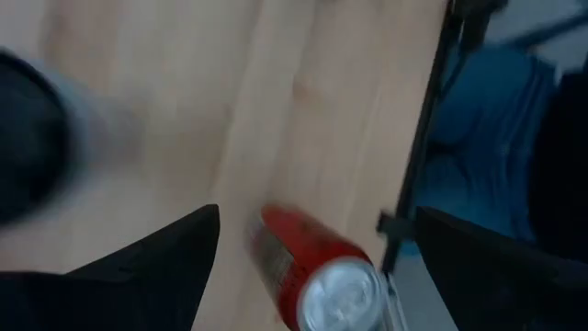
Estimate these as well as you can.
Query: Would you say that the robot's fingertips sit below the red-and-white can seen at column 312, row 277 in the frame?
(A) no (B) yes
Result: A
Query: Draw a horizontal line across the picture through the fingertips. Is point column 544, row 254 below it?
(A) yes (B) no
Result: A
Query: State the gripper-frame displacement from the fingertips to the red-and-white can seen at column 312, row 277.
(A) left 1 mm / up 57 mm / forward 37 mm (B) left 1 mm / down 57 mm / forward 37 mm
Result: B
